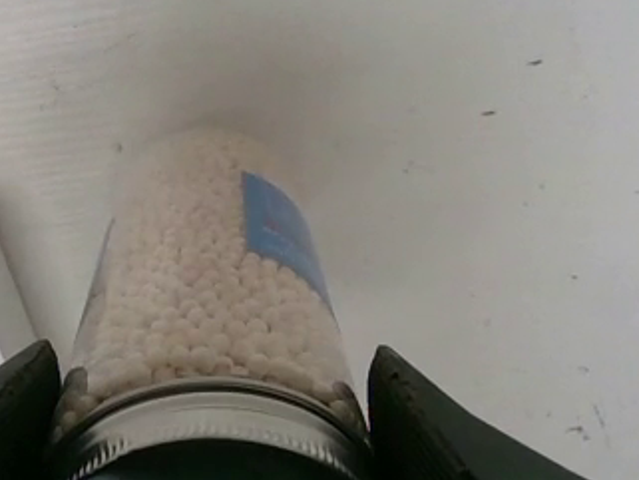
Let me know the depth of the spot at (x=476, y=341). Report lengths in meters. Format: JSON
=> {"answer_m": 0.333}
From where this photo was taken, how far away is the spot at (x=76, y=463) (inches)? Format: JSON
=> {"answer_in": 4.2}
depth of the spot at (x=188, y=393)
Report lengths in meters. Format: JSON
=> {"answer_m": 0.112}
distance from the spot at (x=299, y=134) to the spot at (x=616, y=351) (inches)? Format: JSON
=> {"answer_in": 7.1}
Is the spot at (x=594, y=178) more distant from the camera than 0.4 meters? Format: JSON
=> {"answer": false}
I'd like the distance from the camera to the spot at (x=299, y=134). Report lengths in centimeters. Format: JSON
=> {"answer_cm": 26.8}
